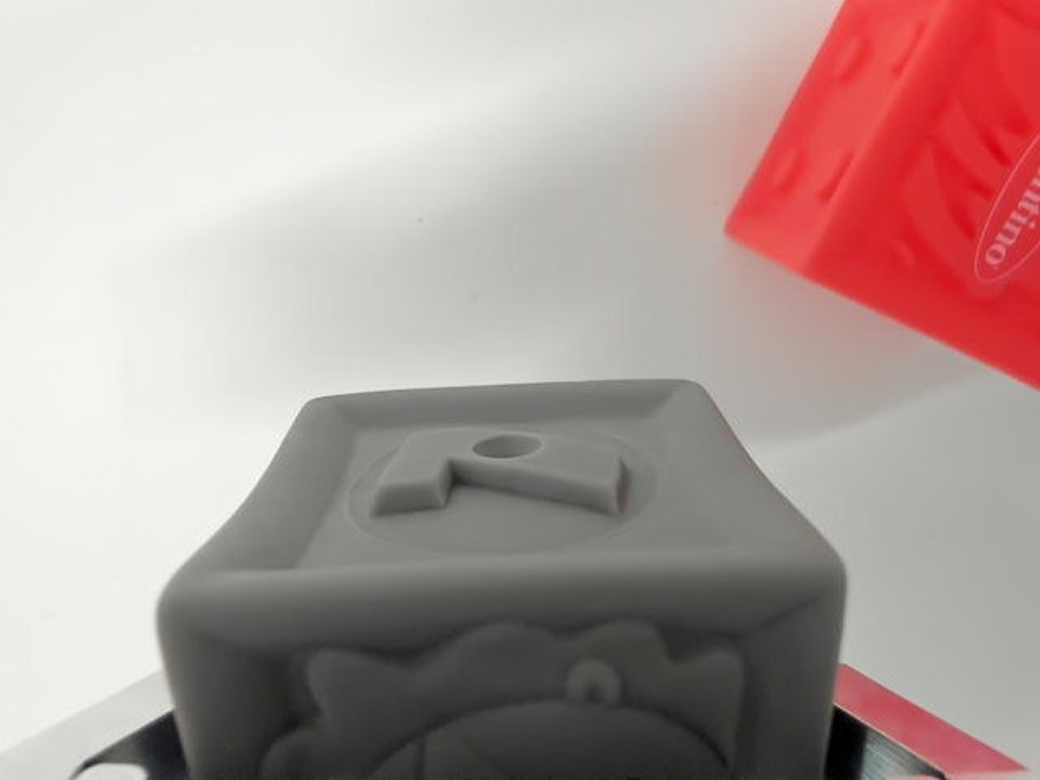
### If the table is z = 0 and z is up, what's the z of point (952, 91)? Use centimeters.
It's 5.3cm up.

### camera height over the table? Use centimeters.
The camera is at 18.3cm.

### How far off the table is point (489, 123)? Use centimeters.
It's 0.0cm up.

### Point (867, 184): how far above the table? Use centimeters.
It's 5.2cm up.

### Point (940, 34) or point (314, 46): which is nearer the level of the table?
Point (314, 46) is lower.

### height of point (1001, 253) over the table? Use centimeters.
It's 5.3cm up.

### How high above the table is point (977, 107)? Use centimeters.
It's 5.3cm up.

